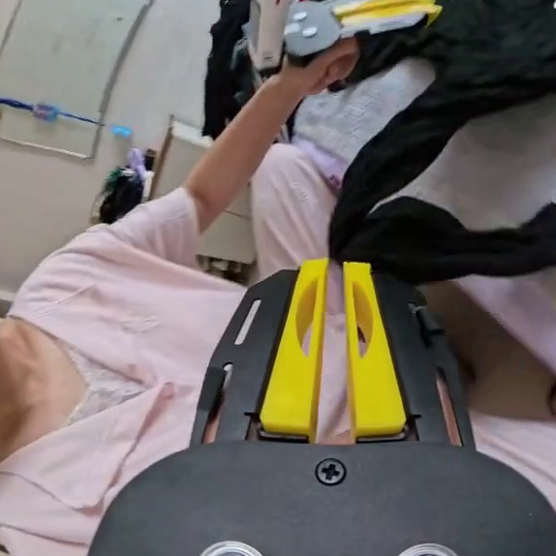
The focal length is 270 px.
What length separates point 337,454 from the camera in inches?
1.91

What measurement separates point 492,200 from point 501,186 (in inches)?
0.76

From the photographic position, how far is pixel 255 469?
4.9cm

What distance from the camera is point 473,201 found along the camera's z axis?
0.786 feet

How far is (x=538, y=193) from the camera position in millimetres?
175

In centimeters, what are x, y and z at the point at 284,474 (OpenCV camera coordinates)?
(-0.1, 3.9, 4.7)

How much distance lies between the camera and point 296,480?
4.6cm

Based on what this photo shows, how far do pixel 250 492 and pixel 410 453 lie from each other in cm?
3.3

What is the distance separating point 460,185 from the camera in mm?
253

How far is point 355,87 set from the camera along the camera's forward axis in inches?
16.43

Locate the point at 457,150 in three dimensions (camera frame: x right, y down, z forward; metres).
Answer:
(0.211, -0.154, 0.251)

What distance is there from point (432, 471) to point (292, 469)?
2.9cm

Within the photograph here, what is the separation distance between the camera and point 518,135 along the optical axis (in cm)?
18.4

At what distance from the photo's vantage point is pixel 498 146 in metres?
0.207

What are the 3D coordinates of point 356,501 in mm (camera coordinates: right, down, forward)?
(13, 43, 40)
